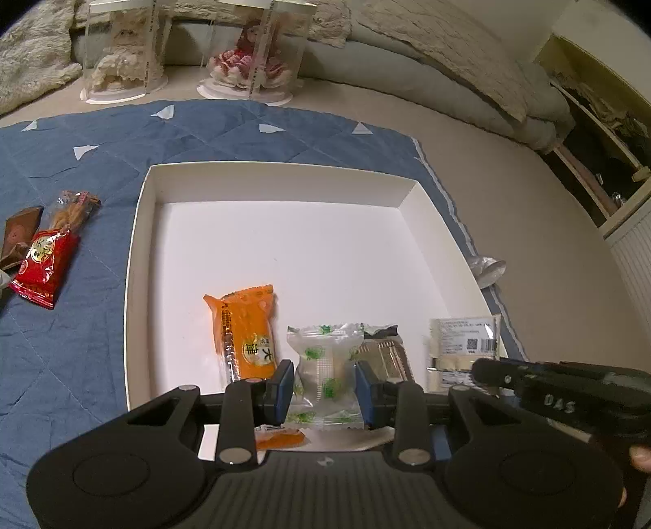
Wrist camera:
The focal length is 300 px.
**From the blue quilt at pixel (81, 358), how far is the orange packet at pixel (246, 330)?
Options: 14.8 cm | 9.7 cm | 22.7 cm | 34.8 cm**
14.8 cm

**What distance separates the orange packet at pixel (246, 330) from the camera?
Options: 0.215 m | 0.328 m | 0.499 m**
0.215 m

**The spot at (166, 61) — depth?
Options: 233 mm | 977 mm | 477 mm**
477 mm

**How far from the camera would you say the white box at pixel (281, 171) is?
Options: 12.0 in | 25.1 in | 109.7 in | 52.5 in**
12.0 in

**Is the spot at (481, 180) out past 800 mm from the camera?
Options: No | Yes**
No

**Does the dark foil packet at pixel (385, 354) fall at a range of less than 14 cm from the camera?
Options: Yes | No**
No

